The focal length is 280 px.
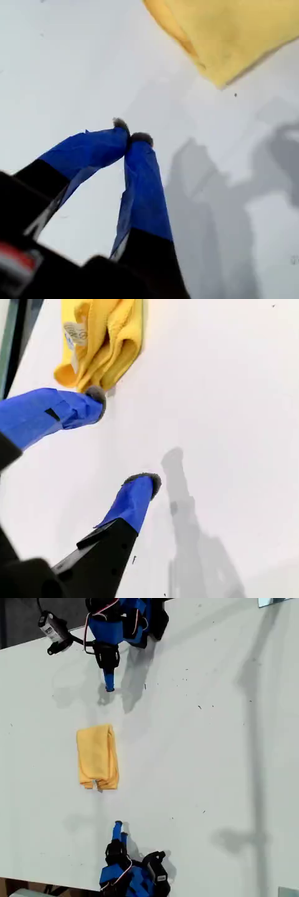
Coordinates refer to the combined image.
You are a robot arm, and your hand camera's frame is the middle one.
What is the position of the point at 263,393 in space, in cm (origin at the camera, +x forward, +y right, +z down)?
(15.4, 6.4, -3.1)

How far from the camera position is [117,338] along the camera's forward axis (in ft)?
0.813

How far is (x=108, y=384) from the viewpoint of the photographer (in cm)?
27.8

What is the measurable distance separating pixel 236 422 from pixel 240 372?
3.1cm

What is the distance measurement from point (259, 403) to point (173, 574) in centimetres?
11.9

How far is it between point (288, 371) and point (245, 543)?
9.4 cm

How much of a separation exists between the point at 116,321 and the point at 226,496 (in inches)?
7.01

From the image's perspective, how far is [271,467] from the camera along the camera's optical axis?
0.144 m

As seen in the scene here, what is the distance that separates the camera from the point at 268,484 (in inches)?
5.65

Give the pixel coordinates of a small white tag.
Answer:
(75, 332)

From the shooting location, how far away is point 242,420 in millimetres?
161

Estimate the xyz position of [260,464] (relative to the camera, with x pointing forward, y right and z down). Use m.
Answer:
(0.148, 0.060, 0.009)

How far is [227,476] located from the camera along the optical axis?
162 millimetres

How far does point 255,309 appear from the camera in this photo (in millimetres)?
167

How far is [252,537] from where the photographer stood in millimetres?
145
